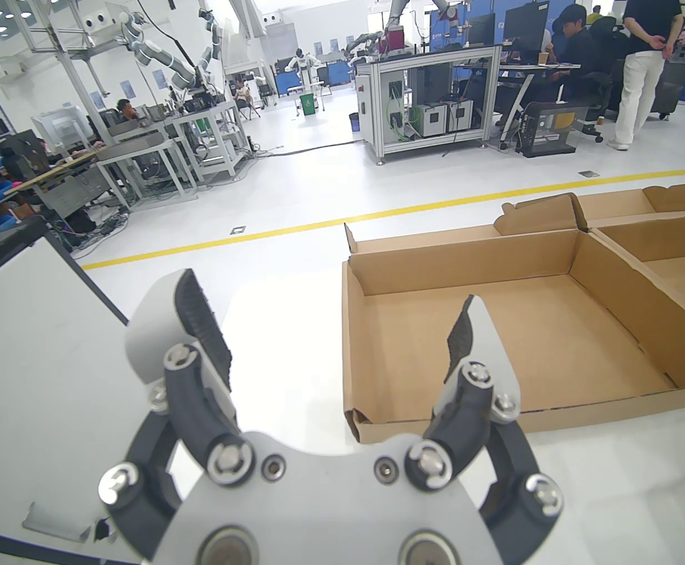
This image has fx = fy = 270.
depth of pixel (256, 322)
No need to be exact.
39 centimeters
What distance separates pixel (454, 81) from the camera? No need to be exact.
316 centimeters
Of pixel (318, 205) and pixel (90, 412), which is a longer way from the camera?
pixel (318, 205)
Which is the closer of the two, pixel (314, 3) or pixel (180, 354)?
pixel (180, 354)
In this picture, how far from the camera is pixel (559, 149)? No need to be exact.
257 centimeters
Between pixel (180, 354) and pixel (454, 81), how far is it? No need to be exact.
419 centimeters
